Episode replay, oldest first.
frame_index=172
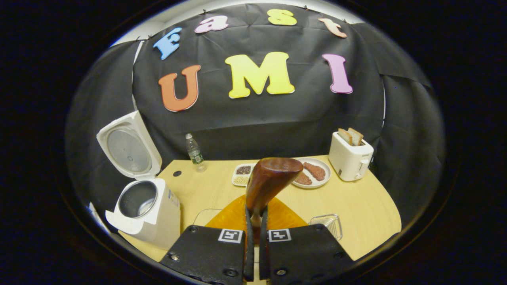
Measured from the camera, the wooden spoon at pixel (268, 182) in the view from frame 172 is eight centimetres away.
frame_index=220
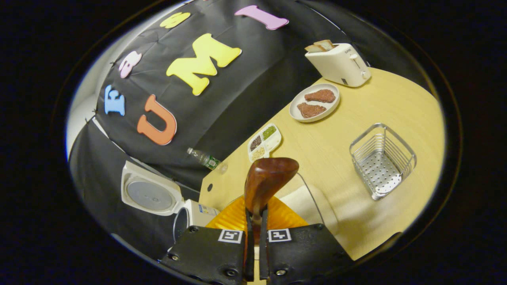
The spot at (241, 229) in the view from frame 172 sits seven centimetres from the camera.
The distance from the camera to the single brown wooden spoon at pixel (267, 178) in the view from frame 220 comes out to seven centimetres.
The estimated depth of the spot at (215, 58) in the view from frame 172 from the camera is fifty-six centimetres.
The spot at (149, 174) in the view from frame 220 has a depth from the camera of twenty-eight centimetres.
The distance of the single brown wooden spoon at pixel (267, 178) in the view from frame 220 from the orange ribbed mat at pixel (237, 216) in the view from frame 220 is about five centimetres.
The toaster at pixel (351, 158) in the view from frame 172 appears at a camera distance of thirty-seven centimetres.
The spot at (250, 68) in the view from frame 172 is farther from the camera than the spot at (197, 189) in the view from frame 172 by ten centimetres.
